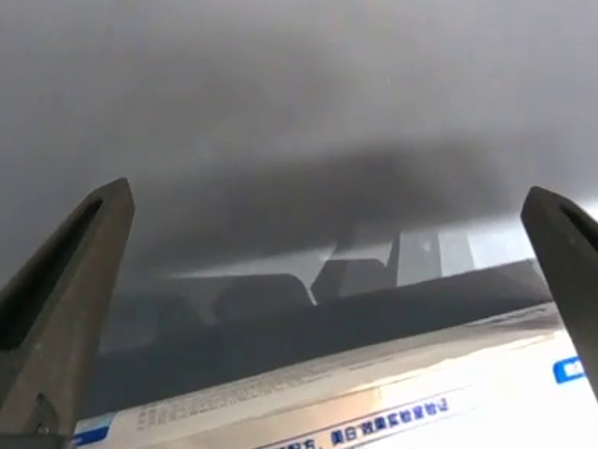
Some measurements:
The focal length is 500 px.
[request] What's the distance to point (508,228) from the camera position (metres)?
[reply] approx. 0.181 m
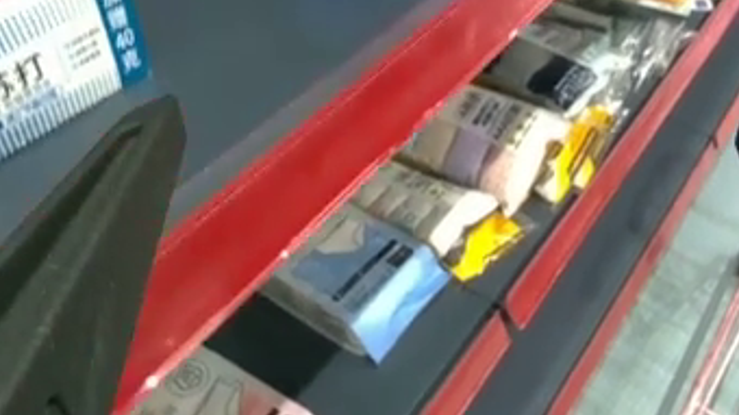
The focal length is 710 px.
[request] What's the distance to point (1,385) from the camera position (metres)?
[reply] approx. 0.079 m
